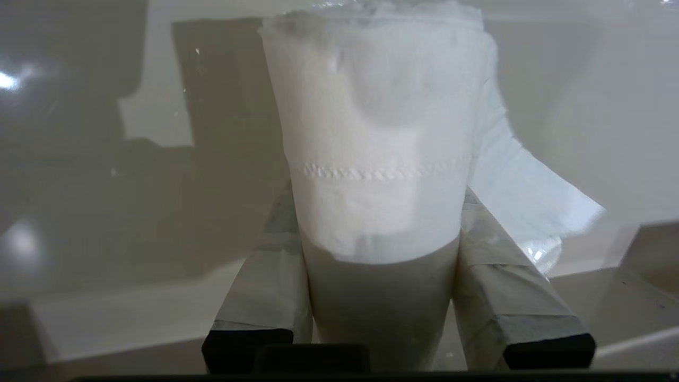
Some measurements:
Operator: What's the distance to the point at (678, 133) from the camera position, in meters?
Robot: About 0.49 m.
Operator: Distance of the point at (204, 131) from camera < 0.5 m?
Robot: Yes.
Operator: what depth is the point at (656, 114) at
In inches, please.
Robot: About 18 in.
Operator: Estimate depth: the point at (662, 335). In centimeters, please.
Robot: About 52 cm.
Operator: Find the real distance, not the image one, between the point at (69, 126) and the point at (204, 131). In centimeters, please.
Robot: About 11 cm.
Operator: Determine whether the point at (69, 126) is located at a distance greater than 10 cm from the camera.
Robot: Yes.
